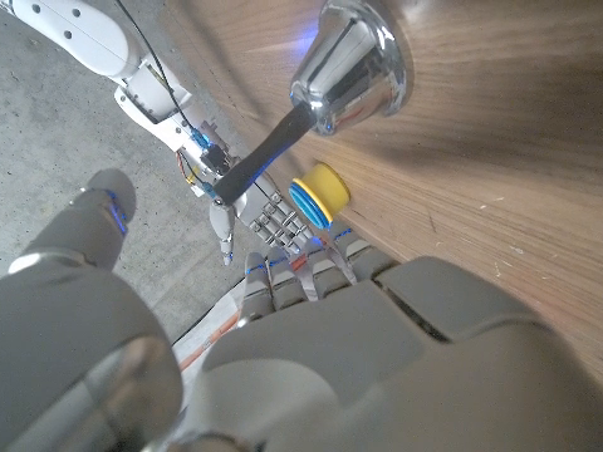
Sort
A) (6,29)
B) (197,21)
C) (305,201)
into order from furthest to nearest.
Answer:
1. (6,29)
2. (197,21)
3. (305,201)

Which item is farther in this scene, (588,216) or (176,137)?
(176,137)

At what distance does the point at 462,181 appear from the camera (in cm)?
19.1

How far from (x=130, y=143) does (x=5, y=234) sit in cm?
39.7

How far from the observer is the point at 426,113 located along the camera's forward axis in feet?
0.58

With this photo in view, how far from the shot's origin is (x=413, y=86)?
16.9cm

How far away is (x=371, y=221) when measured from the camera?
40.7 centimetres

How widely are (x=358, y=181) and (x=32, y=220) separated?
90.1cm

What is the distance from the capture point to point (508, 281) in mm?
227

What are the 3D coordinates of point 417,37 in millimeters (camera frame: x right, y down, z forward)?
(58, -87, 146)

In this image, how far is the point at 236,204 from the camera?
0.48 m

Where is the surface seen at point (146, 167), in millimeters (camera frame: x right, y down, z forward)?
(-463, -160, 816)

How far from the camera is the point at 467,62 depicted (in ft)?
0.44

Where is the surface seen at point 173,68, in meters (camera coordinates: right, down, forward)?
(-0.360, -0.407, 0.780)

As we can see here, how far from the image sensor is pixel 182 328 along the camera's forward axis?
1078 millimetres

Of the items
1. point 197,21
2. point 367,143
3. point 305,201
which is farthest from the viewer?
point 197,21

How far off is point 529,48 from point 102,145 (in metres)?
0.91

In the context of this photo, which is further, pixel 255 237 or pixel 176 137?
pixel 255 237

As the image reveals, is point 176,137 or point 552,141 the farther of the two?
point 176,137

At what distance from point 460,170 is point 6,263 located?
1.09 metres

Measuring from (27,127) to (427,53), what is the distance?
919 millimetres

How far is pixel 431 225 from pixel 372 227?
15.8 cm

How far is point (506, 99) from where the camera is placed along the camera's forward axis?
0.13 meters
